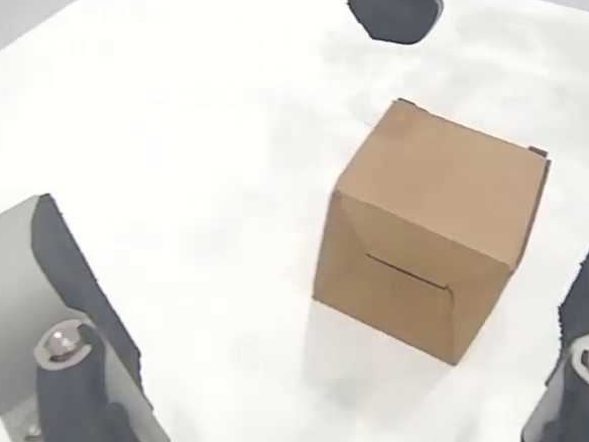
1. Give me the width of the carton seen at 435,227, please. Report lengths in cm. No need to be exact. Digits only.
8
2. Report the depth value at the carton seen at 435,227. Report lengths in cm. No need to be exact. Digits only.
19
